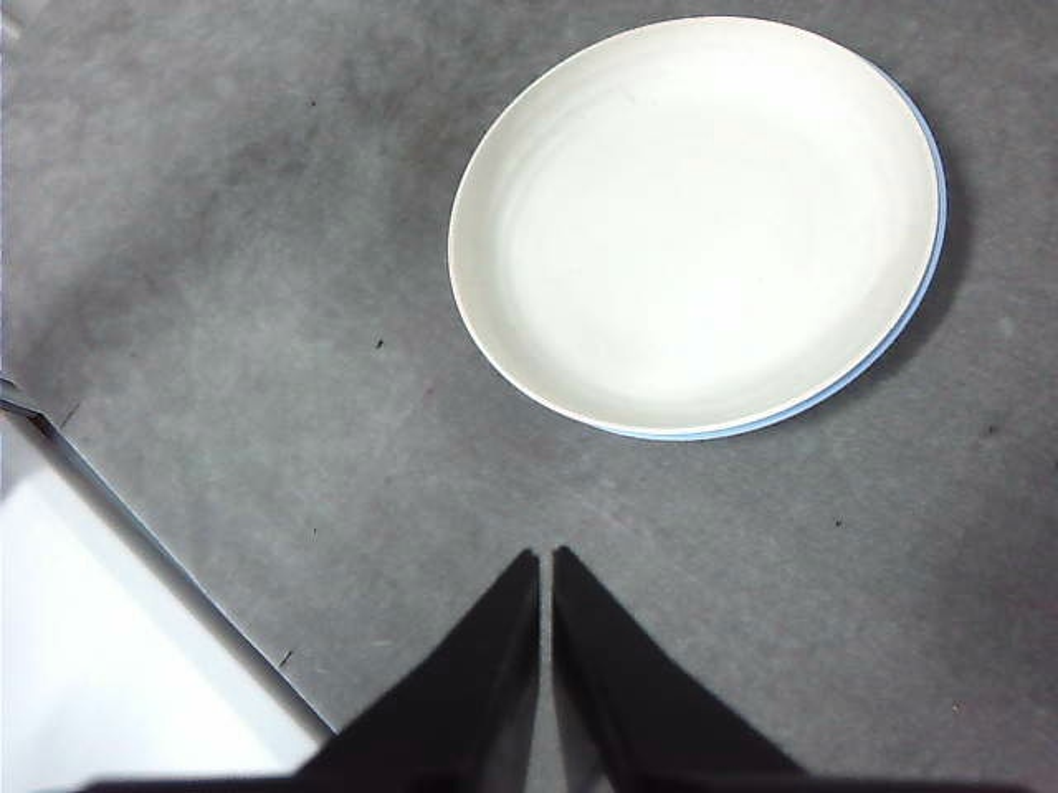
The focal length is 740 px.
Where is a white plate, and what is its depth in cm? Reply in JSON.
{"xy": [695, 223], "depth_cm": 34.3}
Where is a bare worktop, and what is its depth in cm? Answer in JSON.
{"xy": [232, 298], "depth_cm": 43.3}
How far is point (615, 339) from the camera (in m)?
0.34
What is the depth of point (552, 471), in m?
0.33
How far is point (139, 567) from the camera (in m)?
0.39
